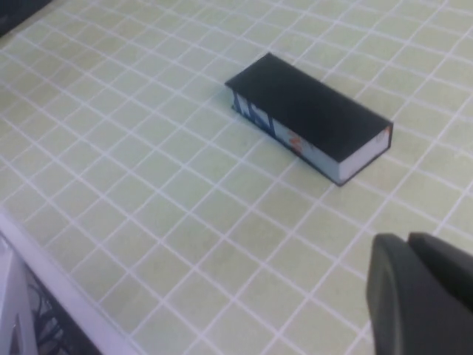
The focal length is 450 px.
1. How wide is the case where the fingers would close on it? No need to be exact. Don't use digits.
Seven centimetres
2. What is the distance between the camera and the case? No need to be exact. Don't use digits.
Forty-four centimetres
